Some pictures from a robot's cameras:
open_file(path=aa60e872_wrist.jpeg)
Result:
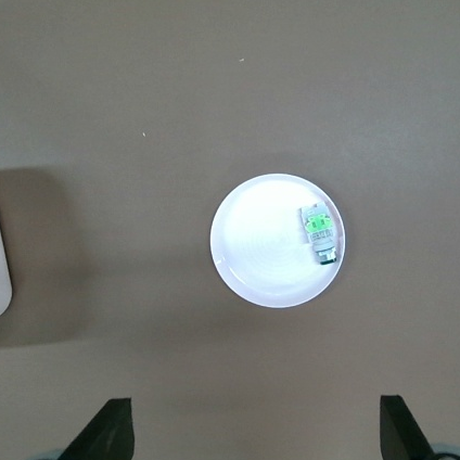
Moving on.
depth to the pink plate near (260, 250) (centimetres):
59
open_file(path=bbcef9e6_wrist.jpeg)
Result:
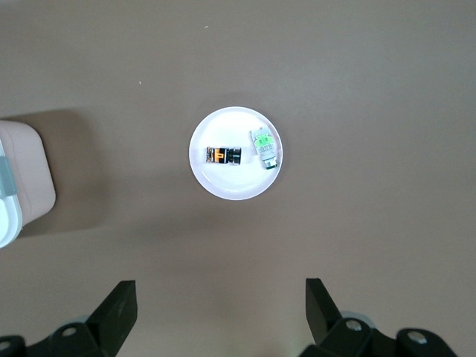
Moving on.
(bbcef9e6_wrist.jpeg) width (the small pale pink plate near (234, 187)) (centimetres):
18
